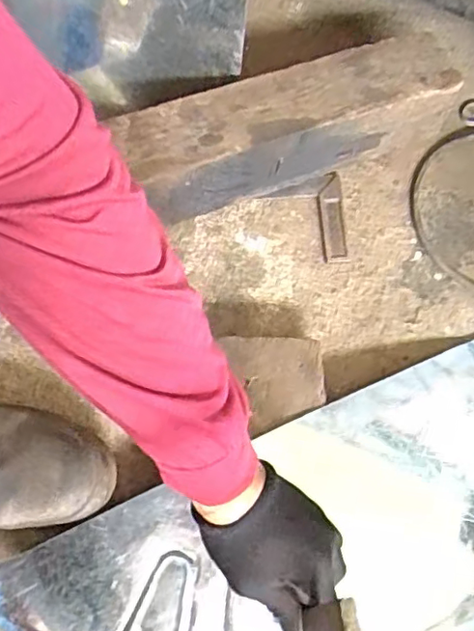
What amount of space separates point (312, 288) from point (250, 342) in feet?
0.365

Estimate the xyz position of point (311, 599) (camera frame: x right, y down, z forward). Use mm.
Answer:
(55, 208, 416)

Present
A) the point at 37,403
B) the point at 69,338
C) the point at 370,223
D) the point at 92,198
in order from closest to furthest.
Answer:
the point at 92,198
the point at 69,338
the point at 37,403
the point at 370,223

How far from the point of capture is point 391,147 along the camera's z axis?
2.306 feet

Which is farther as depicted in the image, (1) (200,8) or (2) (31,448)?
(1) (200,8)

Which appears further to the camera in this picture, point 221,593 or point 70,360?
point 221,593

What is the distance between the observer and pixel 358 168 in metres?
0.711

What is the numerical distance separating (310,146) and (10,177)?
434 mm

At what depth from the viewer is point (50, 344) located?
1.042 ft

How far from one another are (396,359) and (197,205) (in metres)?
0.266

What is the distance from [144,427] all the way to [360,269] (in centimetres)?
38.2

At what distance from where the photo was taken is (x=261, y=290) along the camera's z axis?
0.661m

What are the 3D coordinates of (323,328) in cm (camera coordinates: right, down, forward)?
(9.3, 1.5, 63.7)

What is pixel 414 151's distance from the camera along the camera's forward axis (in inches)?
28.26

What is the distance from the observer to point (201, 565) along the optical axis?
1.664 feet

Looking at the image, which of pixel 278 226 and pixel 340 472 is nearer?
pixel 340 472

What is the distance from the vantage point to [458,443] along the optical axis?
22.11 inches

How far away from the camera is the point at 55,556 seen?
514 millimetres

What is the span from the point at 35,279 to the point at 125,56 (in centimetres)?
48.5

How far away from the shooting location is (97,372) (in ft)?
1.085

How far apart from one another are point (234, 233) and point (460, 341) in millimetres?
275

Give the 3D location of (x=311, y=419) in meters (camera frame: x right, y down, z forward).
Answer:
(0.071, 0.100, 0.559)

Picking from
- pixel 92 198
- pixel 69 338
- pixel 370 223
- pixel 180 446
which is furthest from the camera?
pixel 370 223
